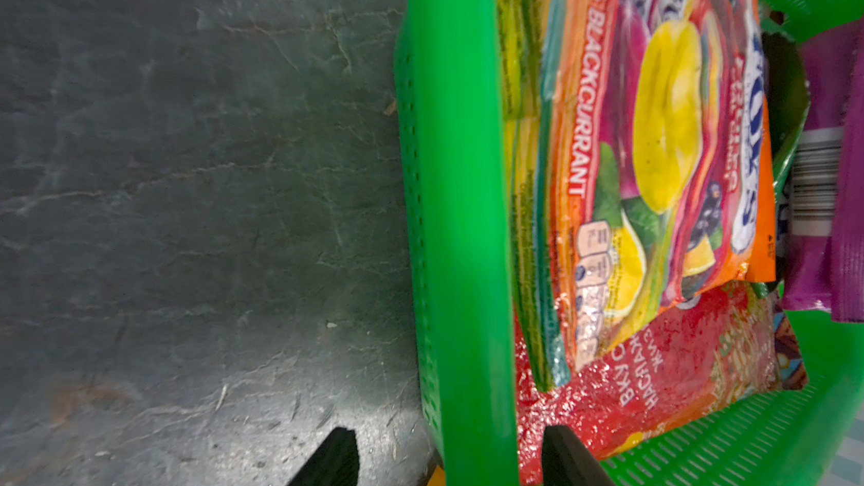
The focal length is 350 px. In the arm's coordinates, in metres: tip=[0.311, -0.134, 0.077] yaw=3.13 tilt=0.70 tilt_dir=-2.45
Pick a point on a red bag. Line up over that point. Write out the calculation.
Red bag: at (667, 382)
Going straight down, the gripper lands at: (444, 449)
Offset right in the image ≈ 0.119 m
Offset up in the image ≈ -0.007 m (measured in the arm's xy plane; from this camera angle, the point appears above the landing spot)
Image right, in the arm's axes = (cos(yaw), sin(yaw)) = (cos(3.13), sin(3.13)) = (-1.000, 0.012)
Image up, in the arm's axes = (-sin(yaw), cos(yaw)) = (-0.012, -1.000)
Move = offset right * image right + offset up * image up = 0.119 * (-1.000, 0.012) + (-0.007) * (-0.012, -1.000) = (-0.119, 0.008) m
Target = tip + move = (0.311, -0.134) + (-0.119, 0.008) = (0.192, -0.126) m
Distance to move = sqrt((-0.119)^2 + 0.008^2) = 0.119 m
Lined up before the move (within 0.02 m)? 0.119 >= 0.02, so no
